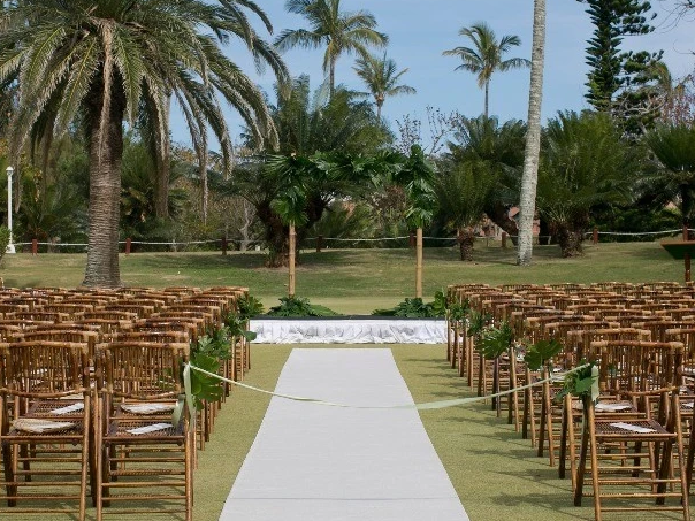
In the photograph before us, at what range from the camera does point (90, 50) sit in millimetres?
23590

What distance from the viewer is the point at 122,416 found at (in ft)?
26.0

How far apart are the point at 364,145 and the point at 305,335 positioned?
1832cm

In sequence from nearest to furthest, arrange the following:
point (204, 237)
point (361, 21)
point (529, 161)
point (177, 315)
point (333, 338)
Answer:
1. point (177, 315)
2. point (333, 338)
3. point (529, 161)
4. point (204, 237)
5. point (361, 21)

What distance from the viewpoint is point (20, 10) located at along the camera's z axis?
24.6 meters

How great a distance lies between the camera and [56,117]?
23.1 metres

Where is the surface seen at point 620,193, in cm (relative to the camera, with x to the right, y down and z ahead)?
(852, -208, 3854)

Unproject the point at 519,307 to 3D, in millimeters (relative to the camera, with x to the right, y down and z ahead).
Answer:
(1756, 481, 12638)

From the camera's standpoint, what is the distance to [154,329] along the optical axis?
9872 millimetres

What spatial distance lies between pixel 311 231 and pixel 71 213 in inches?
387

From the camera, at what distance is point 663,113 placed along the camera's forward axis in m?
54.2

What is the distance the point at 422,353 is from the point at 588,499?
10693mm

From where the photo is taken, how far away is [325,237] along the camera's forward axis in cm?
4390

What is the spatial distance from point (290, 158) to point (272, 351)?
5.69m

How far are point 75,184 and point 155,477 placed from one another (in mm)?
43375

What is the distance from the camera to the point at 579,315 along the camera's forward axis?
11069 mm

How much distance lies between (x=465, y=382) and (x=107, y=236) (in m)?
13.1

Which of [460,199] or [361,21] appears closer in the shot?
[460,199]

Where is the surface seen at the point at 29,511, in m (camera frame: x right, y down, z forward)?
(-1.89, 1.49, 7.35)

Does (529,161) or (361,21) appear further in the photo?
(361,21)

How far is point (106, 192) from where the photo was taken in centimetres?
2564

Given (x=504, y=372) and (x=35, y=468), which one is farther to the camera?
(x=504, y=372)

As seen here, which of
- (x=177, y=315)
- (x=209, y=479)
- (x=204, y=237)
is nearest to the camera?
(x=209, y=479)
